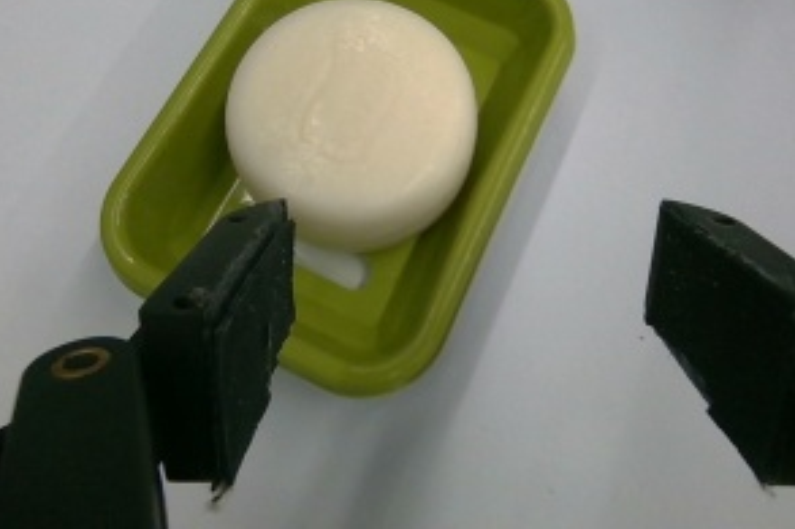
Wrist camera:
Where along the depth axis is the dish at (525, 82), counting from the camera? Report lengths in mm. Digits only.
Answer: 172
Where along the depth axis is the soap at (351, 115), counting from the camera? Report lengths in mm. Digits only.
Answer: 143
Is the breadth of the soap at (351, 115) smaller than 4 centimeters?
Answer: No
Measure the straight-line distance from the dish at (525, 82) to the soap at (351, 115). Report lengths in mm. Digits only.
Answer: 57
